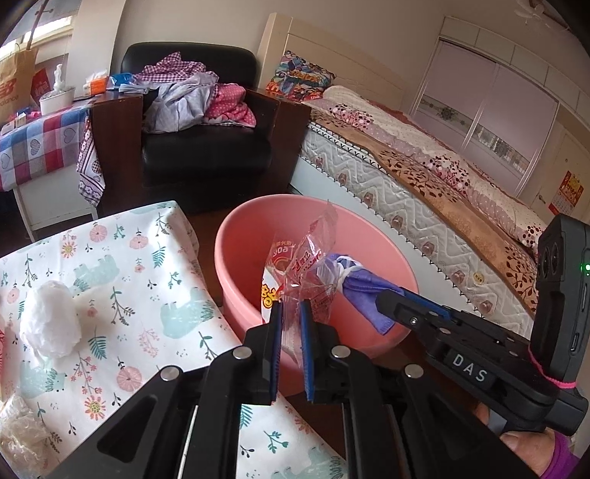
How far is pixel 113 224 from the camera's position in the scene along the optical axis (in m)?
0.213

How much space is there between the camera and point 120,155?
1.965ft

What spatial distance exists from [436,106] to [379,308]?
10.627ft

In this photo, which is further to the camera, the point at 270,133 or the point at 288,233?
the point at 270,133

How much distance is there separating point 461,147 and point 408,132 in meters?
1.933

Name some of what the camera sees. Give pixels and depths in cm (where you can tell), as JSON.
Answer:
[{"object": "bed", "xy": [427, 188], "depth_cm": 71.6}, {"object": "floral-cloth table", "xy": [113, 272], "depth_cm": 18.4}, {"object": "pink bucket", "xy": [244, 233], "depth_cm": 26.3}, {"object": "checked table", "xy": [29, 146]}, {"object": "clear snack wrapper", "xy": [305, 268]}, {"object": "white paper ball", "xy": [51, 324]}]

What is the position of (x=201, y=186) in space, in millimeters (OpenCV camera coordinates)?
(-382, -221, 895)

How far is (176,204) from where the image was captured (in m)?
0.269

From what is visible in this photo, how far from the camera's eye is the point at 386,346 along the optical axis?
16.8 centimetres

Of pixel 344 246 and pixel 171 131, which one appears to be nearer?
pixel 344 246

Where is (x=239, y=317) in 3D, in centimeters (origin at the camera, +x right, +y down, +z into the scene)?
(-4.7, 6.5, 18.8)

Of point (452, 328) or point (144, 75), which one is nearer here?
point (452, 328)

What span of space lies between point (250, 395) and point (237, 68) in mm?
1493

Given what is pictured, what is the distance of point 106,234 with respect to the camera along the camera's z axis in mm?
205

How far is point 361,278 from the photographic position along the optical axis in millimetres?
183

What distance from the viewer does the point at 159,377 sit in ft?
0.192

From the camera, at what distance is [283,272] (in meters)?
0.151

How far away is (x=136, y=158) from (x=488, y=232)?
4.091 ft
